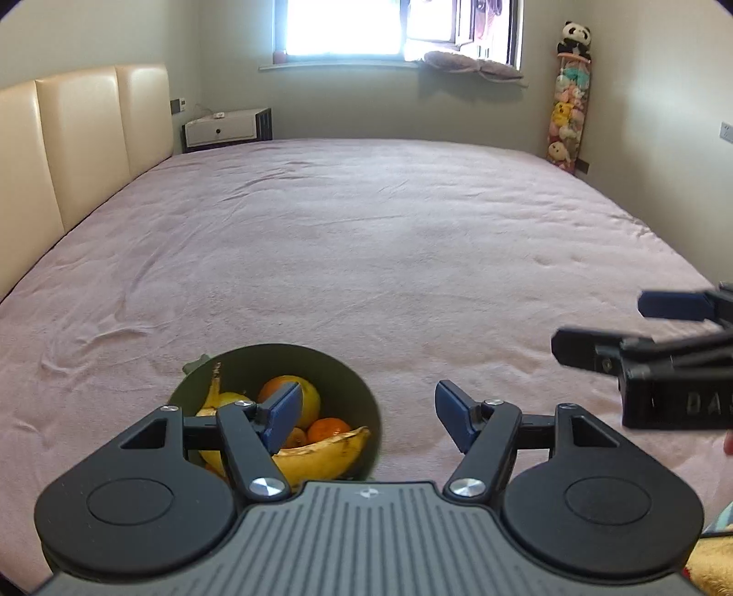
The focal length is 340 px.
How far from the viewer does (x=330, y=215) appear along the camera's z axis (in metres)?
0.765

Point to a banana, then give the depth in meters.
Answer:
(321,456), 0.245 meters

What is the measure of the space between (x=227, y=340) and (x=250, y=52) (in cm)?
223.5

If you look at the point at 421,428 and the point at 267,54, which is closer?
the point at 421,428

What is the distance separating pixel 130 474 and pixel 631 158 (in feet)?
8.015

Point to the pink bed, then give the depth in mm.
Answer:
[367,239], 676 mm

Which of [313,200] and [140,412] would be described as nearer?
[140,412]

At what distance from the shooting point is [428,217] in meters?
0.767

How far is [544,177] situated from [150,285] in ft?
4.444

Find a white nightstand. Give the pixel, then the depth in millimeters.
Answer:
(225, 129), 1663 millimeters

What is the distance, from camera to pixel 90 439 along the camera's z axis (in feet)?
0.936

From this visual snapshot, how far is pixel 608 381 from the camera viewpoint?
37.9 centimetres

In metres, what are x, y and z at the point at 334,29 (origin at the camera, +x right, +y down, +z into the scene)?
(-0.241, -1.931, 1.791)

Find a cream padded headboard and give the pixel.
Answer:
(73,138)

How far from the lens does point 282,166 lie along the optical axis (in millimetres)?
1107

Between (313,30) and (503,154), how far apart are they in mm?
1624

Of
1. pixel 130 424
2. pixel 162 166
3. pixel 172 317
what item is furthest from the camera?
pixel 162 166

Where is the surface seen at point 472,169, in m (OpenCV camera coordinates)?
(0.372, -0.494, 1.126)

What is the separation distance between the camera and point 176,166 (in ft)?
4.054

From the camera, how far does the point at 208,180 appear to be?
1.013 metres

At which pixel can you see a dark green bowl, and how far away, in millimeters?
(362, 404), 303 millimeters

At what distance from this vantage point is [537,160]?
55.55 inches
